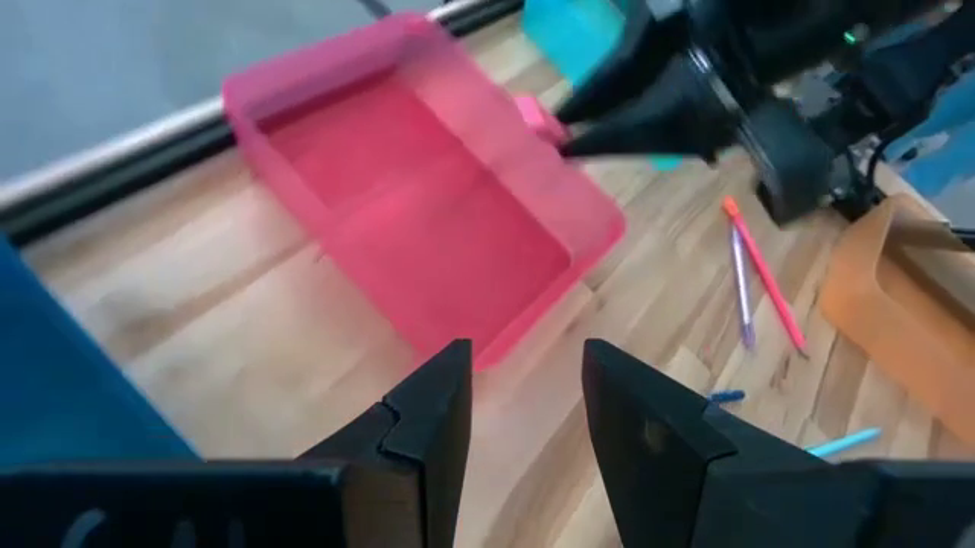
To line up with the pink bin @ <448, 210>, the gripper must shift left.
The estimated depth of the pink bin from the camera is 41 centimetres.
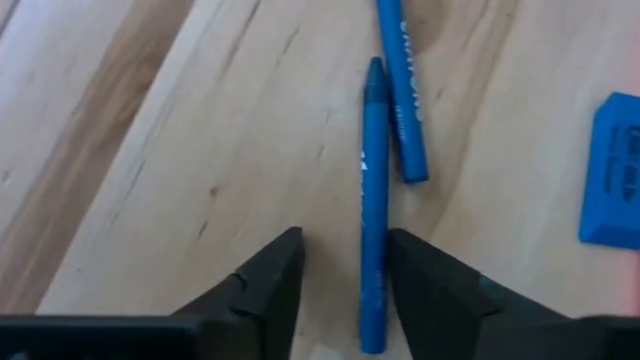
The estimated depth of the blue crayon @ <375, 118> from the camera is 10 centimetres.
